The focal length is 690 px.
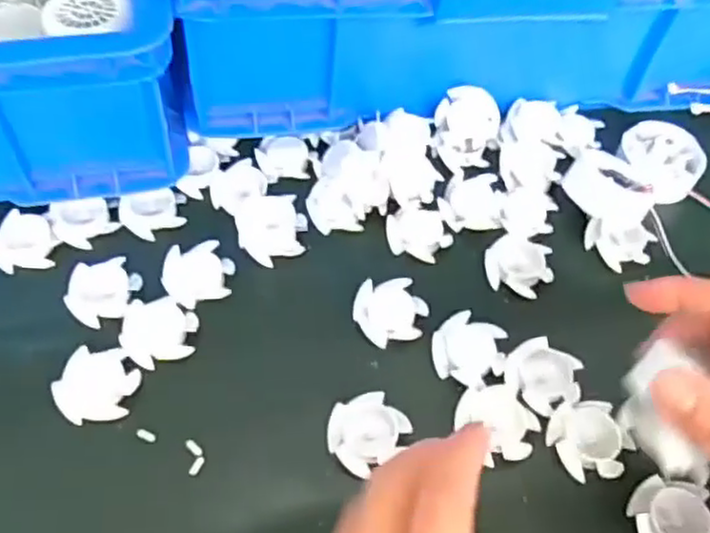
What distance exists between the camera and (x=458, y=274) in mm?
427

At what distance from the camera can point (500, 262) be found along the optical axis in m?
0.423

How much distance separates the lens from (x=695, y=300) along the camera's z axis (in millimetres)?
290

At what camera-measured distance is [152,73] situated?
36.5 centimetres

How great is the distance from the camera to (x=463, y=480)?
9.32 inches

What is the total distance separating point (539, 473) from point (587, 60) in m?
0.312

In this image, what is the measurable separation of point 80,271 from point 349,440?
7.19 inches

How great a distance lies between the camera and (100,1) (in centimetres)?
44.2

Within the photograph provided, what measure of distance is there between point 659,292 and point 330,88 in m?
0.240

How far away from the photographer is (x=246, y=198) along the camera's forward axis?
44.1 centimetres

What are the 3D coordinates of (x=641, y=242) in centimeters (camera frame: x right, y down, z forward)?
(18.0, -1.5, 43.4)

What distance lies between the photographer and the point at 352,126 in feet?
1.529

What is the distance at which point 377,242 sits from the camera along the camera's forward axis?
437 mm

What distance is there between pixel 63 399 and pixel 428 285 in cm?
21.1

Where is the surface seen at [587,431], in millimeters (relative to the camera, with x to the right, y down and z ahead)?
(119, 84, 361)

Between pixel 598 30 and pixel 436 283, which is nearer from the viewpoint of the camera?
pixel 436 283

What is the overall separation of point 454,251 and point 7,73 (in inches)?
10.67

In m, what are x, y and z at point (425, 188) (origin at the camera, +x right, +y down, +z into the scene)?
(0.045, -0.050, 0.442)

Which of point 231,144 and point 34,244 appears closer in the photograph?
point 34,244

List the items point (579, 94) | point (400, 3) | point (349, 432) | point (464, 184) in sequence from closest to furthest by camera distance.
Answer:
point (349, 432) < point (400, 3) < point (464, 184) < point (579, 94)

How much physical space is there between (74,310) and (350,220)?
0.171 meters

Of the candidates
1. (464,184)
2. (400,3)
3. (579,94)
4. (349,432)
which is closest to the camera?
(349,432)
